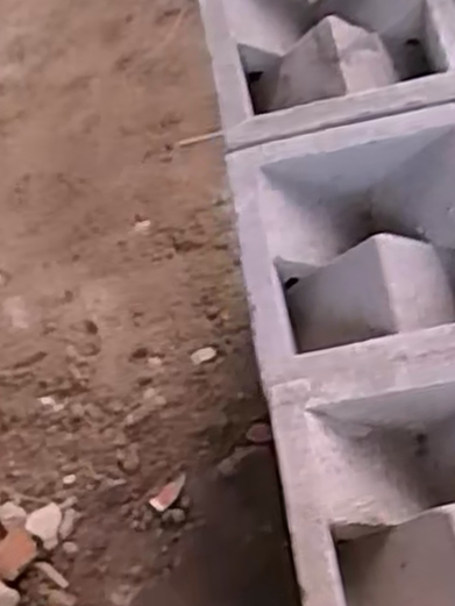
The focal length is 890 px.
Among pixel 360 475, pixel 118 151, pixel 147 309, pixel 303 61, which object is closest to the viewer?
pixel 360 475

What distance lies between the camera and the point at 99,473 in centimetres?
113.1

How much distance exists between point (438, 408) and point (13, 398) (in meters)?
0.724

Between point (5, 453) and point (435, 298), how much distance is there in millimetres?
702

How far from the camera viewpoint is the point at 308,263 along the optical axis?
674 mm

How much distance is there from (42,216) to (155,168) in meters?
0.178

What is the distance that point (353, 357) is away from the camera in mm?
597

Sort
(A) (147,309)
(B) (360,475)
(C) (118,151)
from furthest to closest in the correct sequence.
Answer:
(C) (118,151) → (A) (147,309) → (B) (360,475)

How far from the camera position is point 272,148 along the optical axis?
2.252 feet

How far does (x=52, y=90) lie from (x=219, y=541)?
75.8 cm

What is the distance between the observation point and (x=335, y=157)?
2.269 feet

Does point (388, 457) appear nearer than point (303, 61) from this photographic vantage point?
Yes

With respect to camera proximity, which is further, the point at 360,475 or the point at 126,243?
the point at 126,243

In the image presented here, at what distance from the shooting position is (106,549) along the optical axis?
1083 mm

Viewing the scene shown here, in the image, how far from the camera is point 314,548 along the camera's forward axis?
21.33 inches

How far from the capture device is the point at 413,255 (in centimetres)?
64.6

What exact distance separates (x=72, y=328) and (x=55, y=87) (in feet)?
1.380

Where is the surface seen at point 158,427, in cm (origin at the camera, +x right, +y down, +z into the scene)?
(-8.8, 16.1, 115.0)

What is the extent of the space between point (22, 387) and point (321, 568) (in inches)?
28.99

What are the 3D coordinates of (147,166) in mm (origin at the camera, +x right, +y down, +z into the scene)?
(-116, -198, 1343)

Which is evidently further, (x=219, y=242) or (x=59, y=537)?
(x=219, y=242)

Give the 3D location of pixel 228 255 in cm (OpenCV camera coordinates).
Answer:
(0.3, -6.5, 123.6)

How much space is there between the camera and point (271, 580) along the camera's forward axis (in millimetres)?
1031
